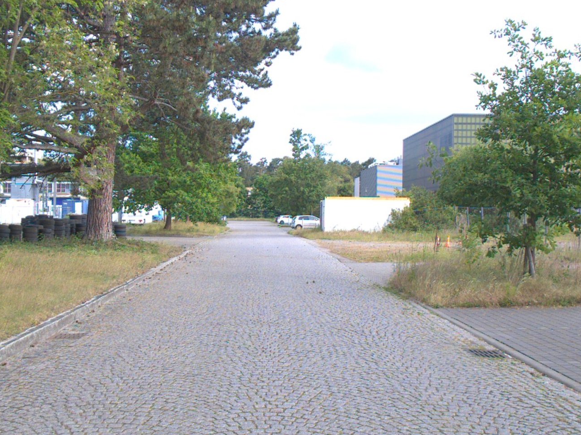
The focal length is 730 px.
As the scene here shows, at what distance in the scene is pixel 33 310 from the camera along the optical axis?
10.6 metres

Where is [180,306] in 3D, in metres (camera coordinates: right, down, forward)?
(-1.95, 1.51, 12.79)

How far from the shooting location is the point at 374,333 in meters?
10.3

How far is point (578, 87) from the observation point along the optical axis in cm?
1535

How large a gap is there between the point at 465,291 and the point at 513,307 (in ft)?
3.03

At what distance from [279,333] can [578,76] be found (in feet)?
29.6

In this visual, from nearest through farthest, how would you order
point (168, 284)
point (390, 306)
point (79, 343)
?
1. point (79, 343)
2. point (390, 306)
3. point (168, 284)

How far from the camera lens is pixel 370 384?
709cm

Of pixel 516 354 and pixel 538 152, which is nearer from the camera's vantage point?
pixel 516 354

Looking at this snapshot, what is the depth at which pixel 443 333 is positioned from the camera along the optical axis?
10.8m

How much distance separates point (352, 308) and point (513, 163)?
4.79 metres

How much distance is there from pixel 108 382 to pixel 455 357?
13.6 feet

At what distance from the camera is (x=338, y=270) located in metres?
21.9

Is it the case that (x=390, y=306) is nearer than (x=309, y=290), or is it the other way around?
(x=390, y=306)

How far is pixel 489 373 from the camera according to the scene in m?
7.94

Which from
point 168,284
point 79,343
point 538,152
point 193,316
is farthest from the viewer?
point 168,284

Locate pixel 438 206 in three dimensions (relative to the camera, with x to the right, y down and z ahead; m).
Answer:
(10.61, -0.78, 53.11)

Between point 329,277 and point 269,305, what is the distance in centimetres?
656

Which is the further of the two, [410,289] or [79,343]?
[410,289]

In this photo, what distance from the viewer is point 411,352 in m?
9.00

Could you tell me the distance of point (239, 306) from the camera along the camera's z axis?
12.8 meters

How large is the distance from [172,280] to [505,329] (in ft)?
31.3

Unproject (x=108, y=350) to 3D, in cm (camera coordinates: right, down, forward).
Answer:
(-218, 152, 862)
